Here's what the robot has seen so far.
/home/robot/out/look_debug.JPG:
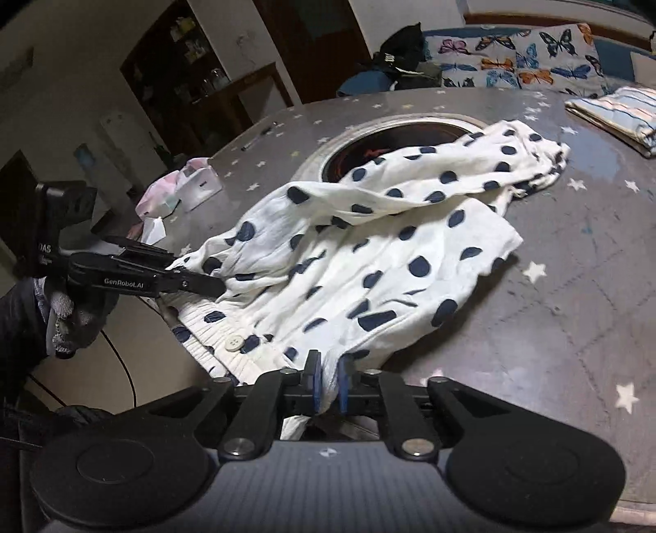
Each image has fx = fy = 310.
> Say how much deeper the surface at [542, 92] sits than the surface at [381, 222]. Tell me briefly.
14.8 centimeters.
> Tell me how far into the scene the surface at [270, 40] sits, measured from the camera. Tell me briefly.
211.6 centimeters from the camera.
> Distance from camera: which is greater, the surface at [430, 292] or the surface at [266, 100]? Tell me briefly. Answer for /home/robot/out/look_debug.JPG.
Farther: the surface at [266, 100]
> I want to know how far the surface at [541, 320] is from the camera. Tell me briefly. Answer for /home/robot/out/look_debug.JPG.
Depth: 18.0 centimeters.
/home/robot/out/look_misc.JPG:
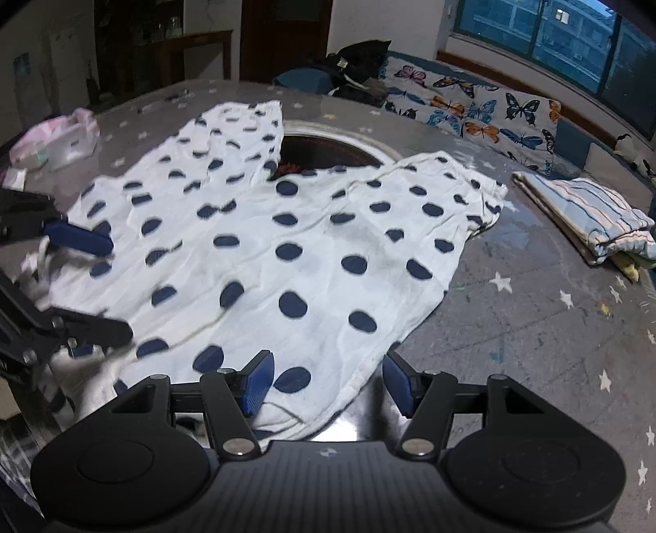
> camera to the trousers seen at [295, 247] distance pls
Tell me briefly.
24.3 centimeters.
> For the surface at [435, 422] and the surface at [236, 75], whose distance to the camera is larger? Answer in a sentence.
The surface at [236, 75] is deeper.
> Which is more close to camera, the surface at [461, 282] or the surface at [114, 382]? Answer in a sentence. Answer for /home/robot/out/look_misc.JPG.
That's the surface at [114, 382].
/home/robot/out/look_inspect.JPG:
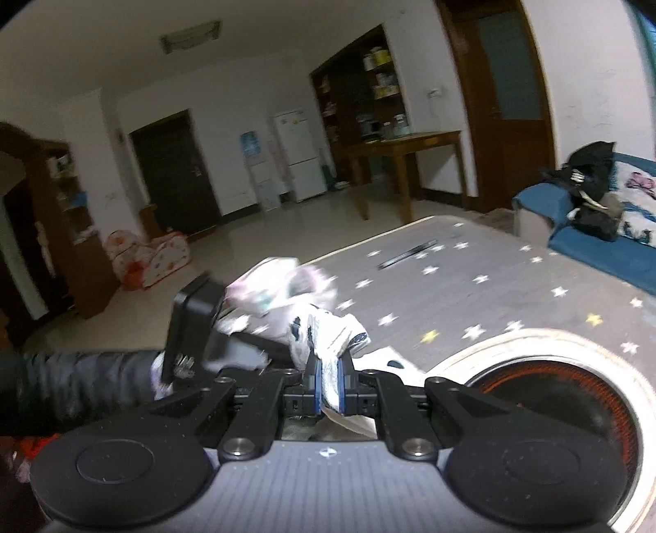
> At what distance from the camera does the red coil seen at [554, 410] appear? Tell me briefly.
Roughly 22.7 centimeters from the viewpoint.
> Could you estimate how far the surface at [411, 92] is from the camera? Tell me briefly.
Somewhere near 257.3 centimeters.
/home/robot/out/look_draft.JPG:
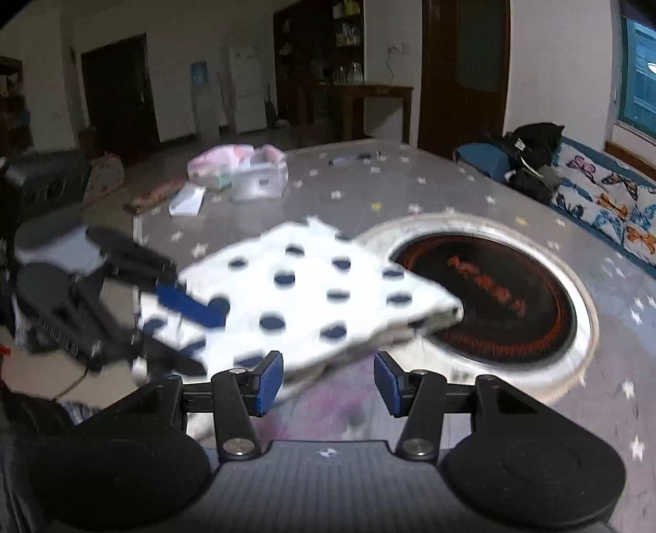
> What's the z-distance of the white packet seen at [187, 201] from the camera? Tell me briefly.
Roughly 47.8 centimeters from the viewpoint.
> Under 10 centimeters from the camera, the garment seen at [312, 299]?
no
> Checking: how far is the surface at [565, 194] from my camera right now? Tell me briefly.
Looks like 126.3 centimeters.
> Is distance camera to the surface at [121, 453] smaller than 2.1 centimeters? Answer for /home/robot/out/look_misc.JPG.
no
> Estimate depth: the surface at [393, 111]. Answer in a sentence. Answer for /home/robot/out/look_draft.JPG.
I'd estimate 262.5 centimeters.
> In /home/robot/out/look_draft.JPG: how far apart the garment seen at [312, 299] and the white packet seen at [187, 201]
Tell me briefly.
About 35.9 centimeters, straight-line.
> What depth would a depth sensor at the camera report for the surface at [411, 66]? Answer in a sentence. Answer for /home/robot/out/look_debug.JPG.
It's 138.3 centimeters away.
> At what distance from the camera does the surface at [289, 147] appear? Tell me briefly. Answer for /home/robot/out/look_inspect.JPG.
Looks like 402.6 centimeters.
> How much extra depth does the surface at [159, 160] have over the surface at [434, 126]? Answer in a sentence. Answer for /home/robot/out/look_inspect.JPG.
The gap is 120.4 centimeters.
